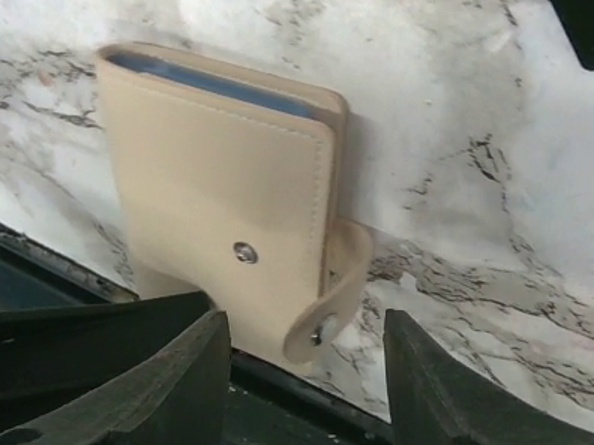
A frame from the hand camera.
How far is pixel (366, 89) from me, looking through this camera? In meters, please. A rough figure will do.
about 0.15 m
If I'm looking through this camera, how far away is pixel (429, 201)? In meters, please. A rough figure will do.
about 0.16 m
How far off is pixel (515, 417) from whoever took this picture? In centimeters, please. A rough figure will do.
about 8 cm
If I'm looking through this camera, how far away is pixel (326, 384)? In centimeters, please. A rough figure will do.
about 23 cm
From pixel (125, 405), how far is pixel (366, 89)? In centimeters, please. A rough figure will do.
about 10 cm
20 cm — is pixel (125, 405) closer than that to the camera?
yes
